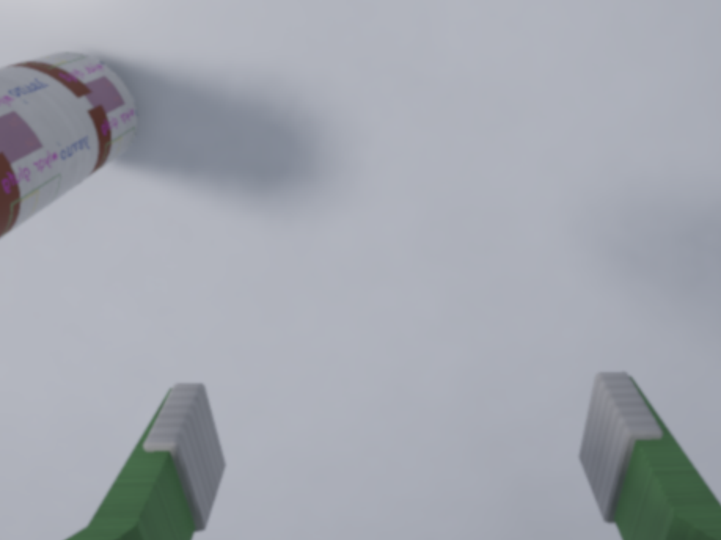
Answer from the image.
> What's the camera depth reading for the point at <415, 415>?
0.361 m
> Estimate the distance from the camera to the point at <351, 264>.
0.302 m
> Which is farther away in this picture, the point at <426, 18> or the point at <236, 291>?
the point at <236, 291>
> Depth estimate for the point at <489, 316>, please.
0.315 m
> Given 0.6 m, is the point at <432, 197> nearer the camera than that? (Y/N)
Y
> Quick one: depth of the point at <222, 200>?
0.286 m
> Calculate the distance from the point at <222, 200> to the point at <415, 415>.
0.193 m
